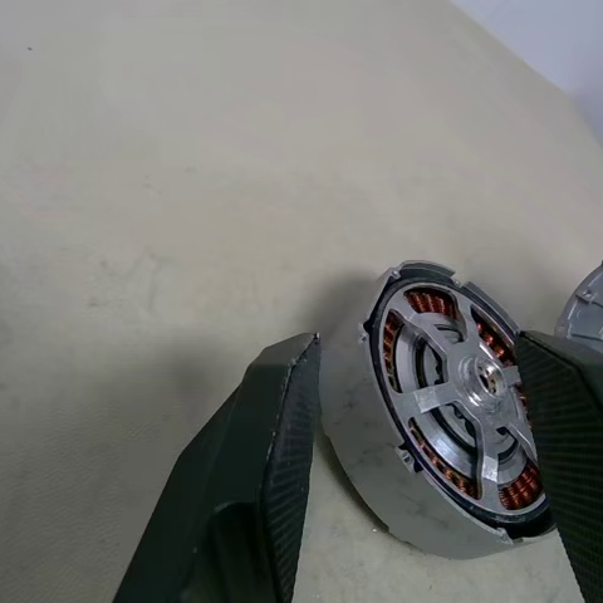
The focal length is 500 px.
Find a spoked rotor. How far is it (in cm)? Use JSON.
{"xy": [464, 377], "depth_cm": 14.0}
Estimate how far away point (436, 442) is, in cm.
11.8
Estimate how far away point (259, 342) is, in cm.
13.8
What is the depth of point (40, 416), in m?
0.094
